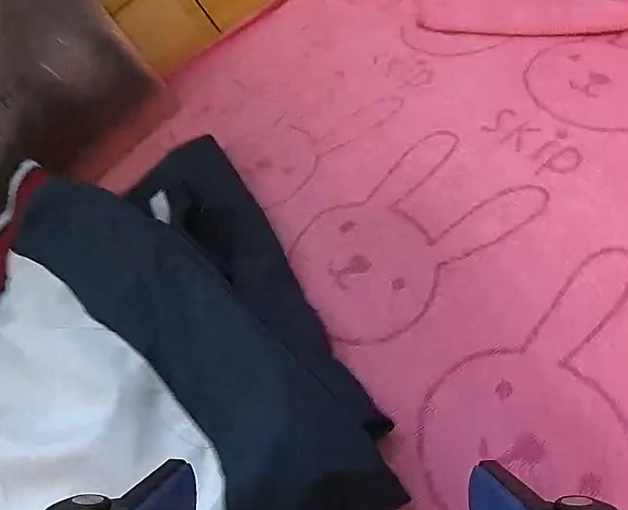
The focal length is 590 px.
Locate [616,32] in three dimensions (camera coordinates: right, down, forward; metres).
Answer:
(0.142, -0.111, 0.245)

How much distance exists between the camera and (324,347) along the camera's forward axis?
203mm

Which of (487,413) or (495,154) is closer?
(487,413)

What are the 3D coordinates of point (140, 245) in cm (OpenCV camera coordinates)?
(-7.0, -0.5, 23.5)

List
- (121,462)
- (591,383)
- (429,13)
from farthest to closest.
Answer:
1. (429,13)
2. (121,462)
3. (591,383)

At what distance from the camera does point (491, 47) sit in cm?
28.2

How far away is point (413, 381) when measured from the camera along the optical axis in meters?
0.193

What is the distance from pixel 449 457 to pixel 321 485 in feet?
0.145

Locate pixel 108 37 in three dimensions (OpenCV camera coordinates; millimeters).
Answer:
(-136, -148, 362)

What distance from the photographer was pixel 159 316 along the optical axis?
0.214m

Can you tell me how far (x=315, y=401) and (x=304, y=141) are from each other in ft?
0.576

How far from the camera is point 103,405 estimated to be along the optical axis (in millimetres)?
216

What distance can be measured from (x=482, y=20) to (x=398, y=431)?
0.225 m

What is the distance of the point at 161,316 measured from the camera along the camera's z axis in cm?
21.3

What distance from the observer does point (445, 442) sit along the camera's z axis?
6.86 inches

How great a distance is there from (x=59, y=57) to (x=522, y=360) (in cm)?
33.7

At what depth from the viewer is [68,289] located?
0.846 feet

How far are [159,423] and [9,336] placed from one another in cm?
12.0

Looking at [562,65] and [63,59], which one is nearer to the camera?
[562,65]

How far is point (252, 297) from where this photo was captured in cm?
22.9

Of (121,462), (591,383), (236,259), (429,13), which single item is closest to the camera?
(591,383)

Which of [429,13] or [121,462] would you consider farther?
[429,13]

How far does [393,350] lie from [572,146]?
0.361ft
